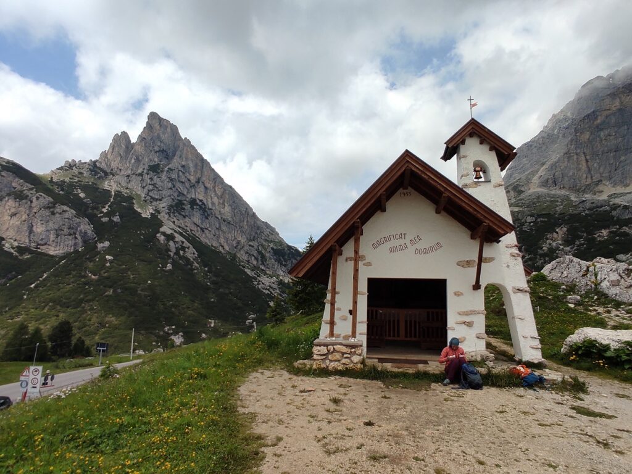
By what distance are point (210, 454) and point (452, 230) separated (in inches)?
376

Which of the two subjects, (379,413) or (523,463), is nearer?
(523,463)

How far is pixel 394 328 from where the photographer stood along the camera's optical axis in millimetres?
13047

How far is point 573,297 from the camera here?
18.5 metres

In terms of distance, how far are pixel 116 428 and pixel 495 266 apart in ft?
36.6

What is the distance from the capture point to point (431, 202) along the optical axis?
452 inches

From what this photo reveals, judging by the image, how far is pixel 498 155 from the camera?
1285 centimetres

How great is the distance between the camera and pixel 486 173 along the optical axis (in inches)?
496

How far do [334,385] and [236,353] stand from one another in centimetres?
421

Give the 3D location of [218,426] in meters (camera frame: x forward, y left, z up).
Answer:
(5.72, 1.72, -3.32)

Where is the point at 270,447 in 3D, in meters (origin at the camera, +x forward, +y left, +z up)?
(5.07, 0.72, -3.28)

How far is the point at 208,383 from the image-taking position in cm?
827

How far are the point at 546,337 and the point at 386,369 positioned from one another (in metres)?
9.61

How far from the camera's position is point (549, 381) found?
870 centimetres

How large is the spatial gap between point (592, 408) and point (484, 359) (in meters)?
3.03

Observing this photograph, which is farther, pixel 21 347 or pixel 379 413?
pixel 21 347

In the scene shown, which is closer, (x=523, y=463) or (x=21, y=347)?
(x=523, y=463)

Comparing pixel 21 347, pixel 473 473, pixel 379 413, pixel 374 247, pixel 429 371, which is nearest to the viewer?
pixel 473 473

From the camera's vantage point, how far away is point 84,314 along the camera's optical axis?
7800cm

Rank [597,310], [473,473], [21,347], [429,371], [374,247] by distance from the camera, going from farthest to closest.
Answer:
[21,347], [597,310], [374,247], [429,371], [473,473]

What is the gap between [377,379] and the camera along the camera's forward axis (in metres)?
9.10

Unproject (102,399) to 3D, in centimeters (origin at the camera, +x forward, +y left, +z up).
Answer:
(742, 487, -370)

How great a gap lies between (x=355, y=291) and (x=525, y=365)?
18.6 ft
